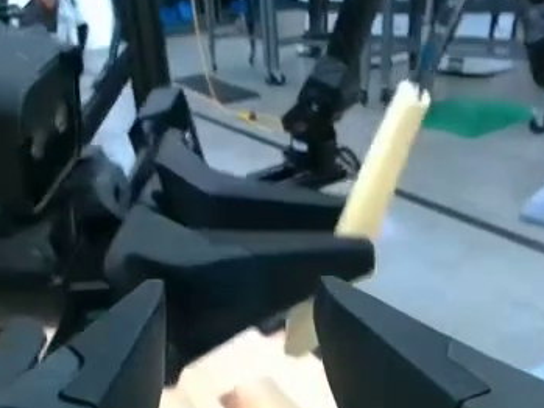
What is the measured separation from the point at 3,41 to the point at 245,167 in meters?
2.938

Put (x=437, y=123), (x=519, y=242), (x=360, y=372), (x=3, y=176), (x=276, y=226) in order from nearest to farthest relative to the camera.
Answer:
(x=360, y=372) < (x=3, y=176) < (x=276, y=226) < (x=519, y=242) < (x=437, y=123)

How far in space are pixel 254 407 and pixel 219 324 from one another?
238mm

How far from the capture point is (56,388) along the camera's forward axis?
5.8 cm

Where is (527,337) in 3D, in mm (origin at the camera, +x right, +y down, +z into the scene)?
(780, 415, 1708)

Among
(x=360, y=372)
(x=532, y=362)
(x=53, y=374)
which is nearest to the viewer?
(x=53, y=374)

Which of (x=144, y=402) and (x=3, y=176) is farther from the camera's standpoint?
(x=3, y=176)

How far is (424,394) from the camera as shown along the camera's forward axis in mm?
68

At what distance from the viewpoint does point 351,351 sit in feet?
0.292

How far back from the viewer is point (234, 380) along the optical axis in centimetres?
40.3

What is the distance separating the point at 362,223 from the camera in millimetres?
158

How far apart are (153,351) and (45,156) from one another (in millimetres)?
96

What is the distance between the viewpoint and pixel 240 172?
301.1 cm

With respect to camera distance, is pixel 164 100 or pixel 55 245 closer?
pixel 55 245

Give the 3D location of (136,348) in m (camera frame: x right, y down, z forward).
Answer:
(-0.020, 0.022, 0.073)

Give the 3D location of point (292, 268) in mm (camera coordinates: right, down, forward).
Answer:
(6, 20, 160)

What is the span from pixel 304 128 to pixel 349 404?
2.094 feet

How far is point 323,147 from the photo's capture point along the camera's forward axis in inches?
28.74

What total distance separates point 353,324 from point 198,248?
76 millimetres

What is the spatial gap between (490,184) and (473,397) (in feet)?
9.636

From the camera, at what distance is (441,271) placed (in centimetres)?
207.0

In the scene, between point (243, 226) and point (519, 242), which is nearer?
point (243, 226)

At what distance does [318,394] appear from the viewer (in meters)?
0.389
